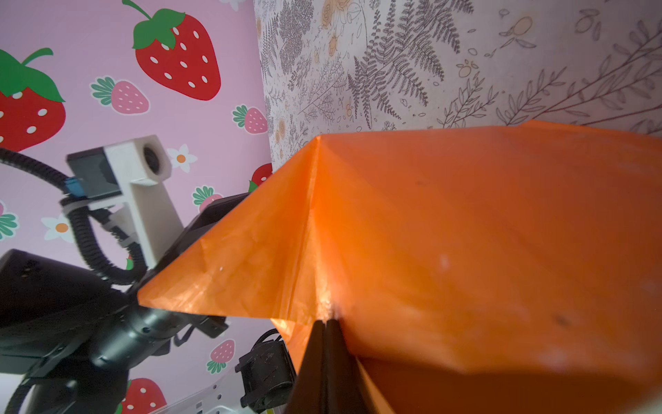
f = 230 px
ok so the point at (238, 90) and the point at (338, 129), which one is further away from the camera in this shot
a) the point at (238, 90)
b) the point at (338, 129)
a)
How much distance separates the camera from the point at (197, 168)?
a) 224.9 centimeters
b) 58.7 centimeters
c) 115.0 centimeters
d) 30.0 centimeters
b)
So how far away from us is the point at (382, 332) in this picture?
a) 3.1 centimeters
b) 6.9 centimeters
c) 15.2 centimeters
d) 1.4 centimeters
b)
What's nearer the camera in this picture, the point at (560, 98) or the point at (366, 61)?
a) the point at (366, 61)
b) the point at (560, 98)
b)
